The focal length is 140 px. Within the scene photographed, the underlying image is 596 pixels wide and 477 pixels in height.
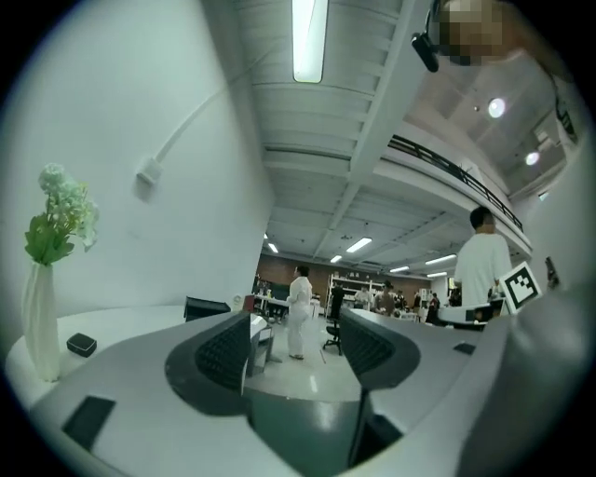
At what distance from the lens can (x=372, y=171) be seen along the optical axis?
4.735ft

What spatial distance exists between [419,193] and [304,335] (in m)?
3.905

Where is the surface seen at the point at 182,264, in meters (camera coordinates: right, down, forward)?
(-0.699, 0.148, 0.722)

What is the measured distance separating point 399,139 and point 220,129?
295.3 cm

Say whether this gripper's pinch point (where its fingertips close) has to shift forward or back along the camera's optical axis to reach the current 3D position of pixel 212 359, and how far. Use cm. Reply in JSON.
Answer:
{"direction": "back", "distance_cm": 6.2}

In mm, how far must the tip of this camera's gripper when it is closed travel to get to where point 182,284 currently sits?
982

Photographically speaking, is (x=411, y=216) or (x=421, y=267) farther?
(x=421, y=267)

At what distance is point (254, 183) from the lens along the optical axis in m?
1.621

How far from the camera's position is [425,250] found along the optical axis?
3.562m

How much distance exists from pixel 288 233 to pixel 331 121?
139.47 inches

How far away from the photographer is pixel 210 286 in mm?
1044

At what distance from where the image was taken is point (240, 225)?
1.466m

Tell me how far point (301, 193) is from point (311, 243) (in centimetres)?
268.1

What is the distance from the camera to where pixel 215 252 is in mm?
1068

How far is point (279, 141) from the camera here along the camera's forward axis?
1.557m

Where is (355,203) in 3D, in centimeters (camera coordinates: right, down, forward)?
(109.5, -68.5, 247.5)

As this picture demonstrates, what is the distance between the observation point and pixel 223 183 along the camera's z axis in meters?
1.017

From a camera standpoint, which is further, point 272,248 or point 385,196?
point 272,248

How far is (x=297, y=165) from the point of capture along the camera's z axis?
5.449 feet

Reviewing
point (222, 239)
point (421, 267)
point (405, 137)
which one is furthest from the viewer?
point (421, 267)

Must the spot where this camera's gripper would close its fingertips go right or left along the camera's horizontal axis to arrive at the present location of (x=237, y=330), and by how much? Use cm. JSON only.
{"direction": "left", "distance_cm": 4.3}

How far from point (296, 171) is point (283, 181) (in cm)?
34.7

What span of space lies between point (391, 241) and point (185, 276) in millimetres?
4336

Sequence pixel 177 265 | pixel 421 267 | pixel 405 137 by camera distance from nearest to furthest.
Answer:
pixel 177 265
pixel 405 137
pixel 421 267

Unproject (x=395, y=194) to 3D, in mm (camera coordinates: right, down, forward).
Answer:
(1610, -751, 1966)

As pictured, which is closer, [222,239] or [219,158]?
[219,158]

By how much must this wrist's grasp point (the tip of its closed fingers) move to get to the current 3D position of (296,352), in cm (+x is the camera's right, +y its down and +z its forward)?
(-1.0, 195.4, 200.5)
